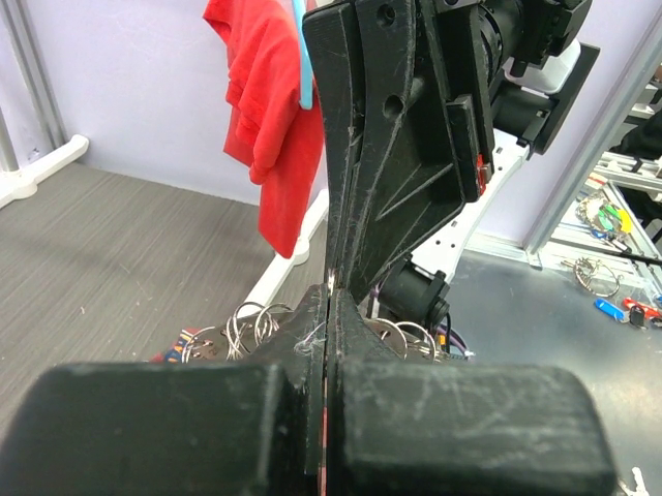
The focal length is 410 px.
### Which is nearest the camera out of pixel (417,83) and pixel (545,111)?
pixel (417,83)

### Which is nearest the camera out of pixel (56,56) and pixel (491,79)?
pixel (491,79)

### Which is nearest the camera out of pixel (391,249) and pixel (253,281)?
pixel (391,249)

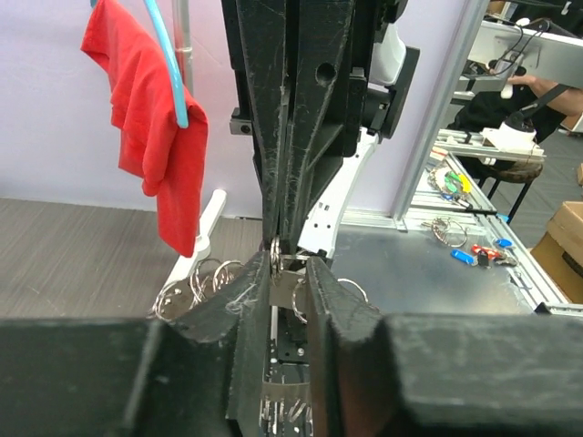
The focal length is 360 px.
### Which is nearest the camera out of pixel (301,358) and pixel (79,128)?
pixel (301,358)

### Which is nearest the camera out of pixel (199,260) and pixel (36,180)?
pixel (199,260)

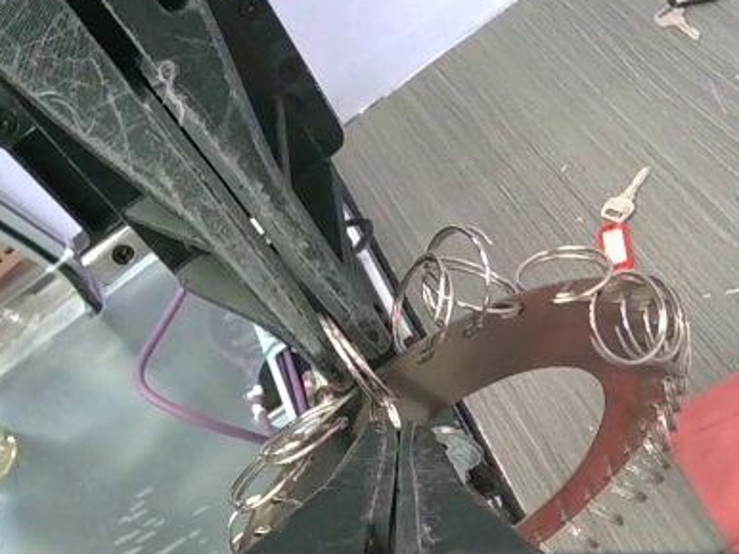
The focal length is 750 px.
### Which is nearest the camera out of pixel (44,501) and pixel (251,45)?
pixel (251,45)

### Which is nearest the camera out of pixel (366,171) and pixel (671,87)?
pixel (671,87)

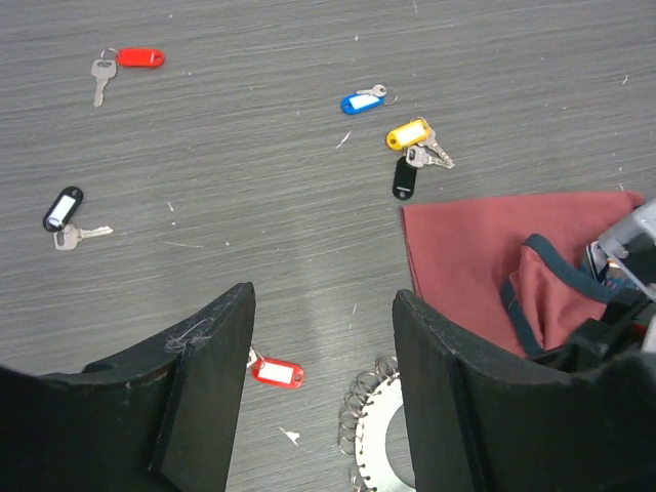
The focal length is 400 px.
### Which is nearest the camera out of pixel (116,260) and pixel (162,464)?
pixel (162,464)

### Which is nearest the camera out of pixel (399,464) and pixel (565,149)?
pixel (399,464)

